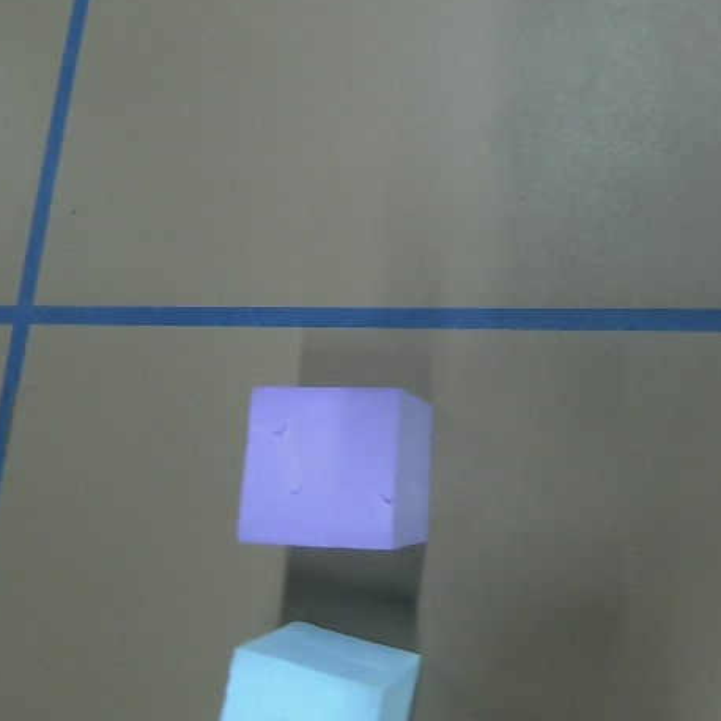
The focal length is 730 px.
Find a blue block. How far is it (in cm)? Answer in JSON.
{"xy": [304, 672], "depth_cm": 26.5}
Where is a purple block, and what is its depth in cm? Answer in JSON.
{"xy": [336, 468], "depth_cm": 28.5}
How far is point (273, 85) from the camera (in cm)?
39.3
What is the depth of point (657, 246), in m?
0.345
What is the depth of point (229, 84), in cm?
39.8
